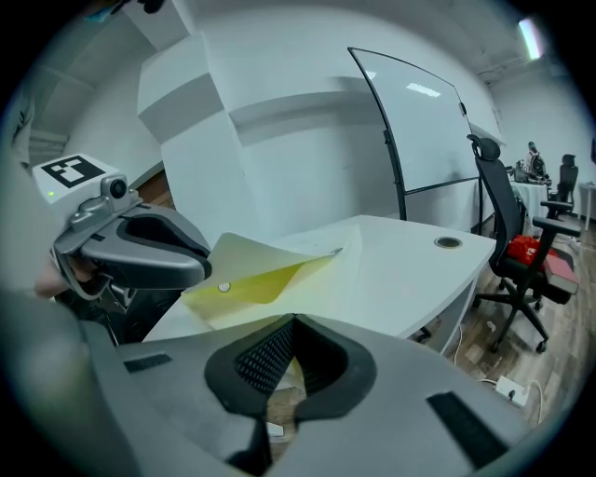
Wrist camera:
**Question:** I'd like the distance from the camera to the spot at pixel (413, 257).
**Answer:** 229 millimeters

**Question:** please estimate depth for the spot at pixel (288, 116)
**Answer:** 674 millimeters

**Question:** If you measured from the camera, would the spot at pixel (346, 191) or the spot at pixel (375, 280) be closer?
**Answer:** The spot at pixel (375, 280)

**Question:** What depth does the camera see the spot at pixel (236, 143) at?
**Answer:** 560 millimeters

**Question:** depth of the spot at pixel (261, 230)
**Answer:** 666 millimeters

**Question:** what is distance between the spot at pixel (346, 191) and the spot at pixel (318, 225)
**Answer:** 287 millimeters

